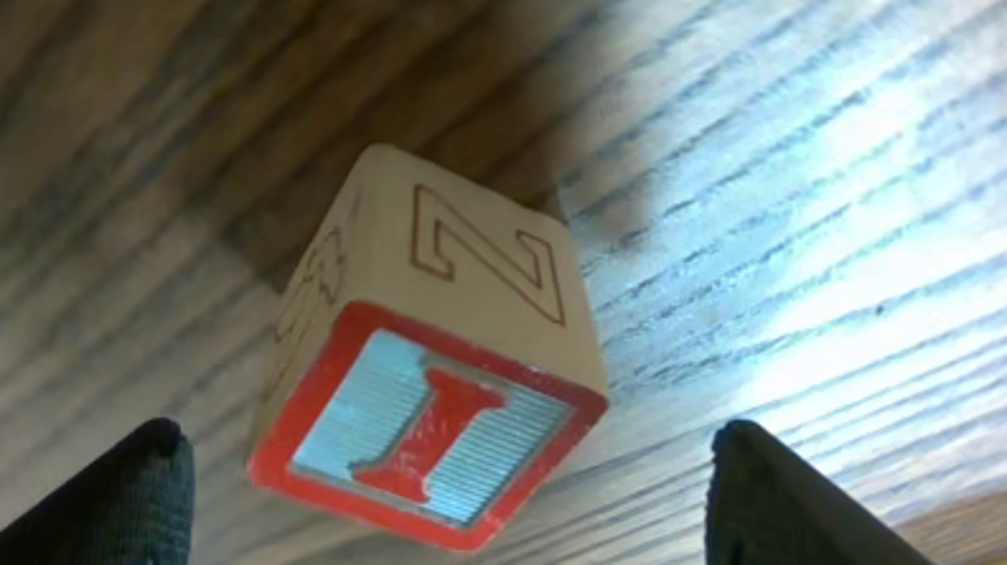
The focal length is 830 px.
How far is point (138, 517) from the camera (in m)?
0.080
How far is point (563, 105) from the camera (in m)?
0.099
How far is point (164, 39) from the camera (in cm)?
9.5
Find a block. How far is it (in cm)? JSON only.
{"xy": [438, 388], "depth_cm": 8.2}
